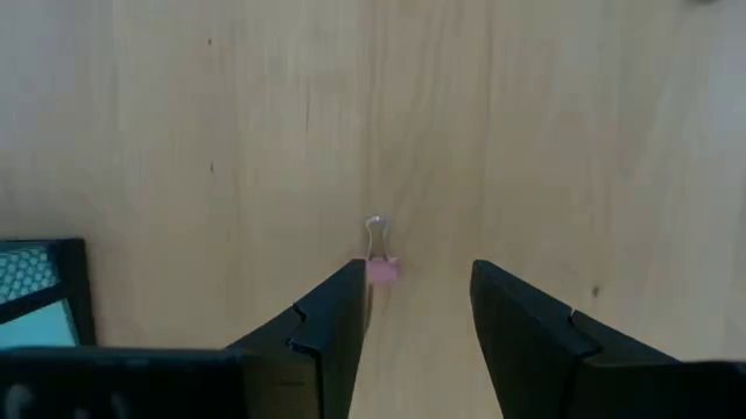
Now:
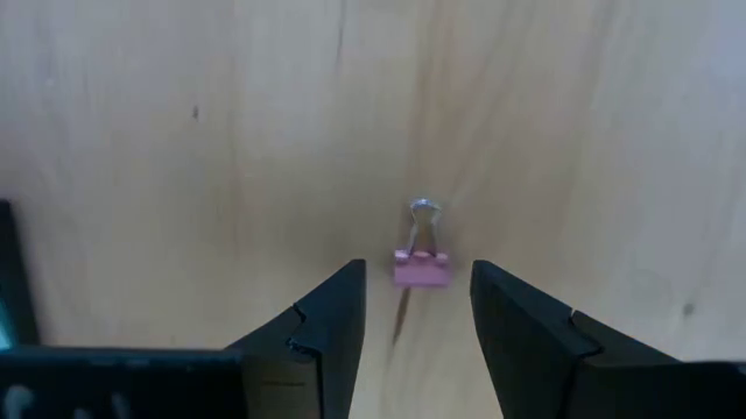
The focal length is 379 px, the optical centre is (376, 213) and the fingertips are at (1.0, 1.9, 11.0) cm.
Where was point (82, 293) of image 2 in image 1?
[128, 298]
